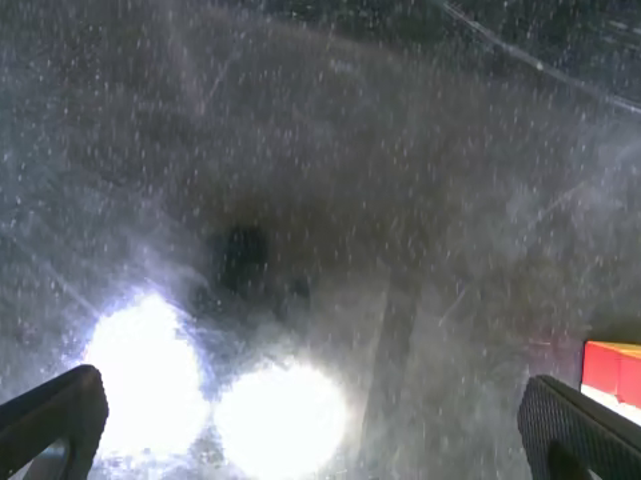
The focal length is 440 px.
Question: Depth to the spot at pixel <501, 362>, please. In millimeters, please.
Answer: 244 mm.

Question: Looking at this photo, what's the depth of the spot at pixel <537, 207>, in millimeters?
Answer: 251 mm.

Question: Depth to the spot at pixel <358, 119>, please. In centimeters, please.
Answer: 23.4 cm.

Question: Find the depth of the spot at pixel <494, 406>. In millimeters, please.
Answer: 243 mm.

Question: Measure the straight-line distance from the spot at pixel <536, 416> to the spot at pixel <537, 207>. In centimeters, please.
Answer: 18.7 cm.

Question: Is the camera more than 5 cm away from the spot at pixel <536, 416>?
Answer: Yep.

